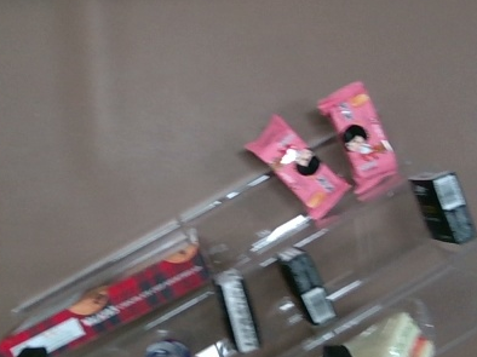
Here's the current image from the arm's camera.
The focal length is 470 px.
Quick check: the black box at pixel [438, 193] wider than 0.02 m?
Yes.
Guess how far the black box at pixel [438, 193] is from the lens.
0.469 m.
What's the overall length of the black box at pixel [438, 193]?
0.077 m.
